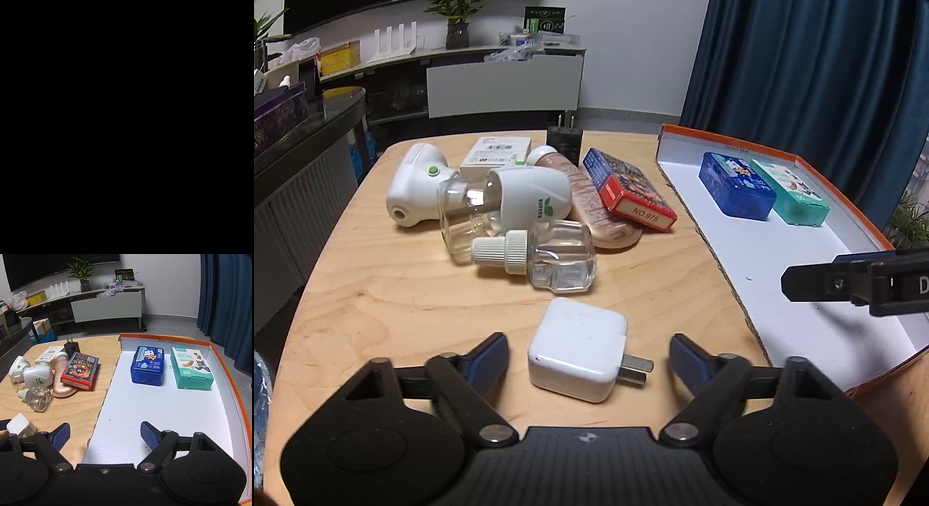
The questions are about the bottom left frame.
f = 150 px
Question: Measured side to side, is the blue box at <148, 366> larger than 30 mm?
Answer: Yes

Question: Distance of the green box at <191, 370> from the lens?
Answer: It's about 22.6 cm away.

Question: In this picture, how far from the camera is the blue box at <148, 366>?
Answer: Estimated at 24.3 cm.

